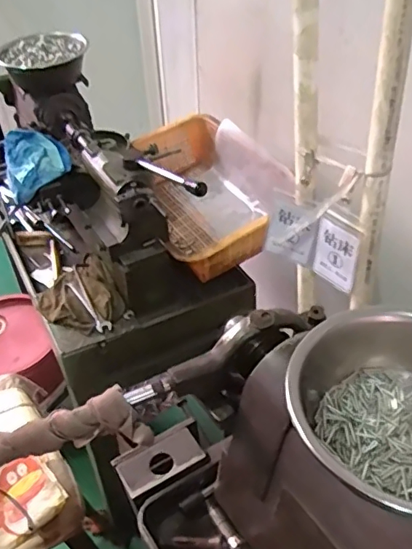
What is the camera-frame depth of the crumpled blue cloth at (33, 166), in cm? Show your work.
Edge pixels: (21, 128), (21, 205)
Actual span across the line of sight ≈ 13.8 cm
Span in pixels = 205 - 128 = 77 px
Focal length ≈ 530 px
Distance = focal length × actual span / span in pixels = 530 × 13.8 / 77 = 95.0 cm
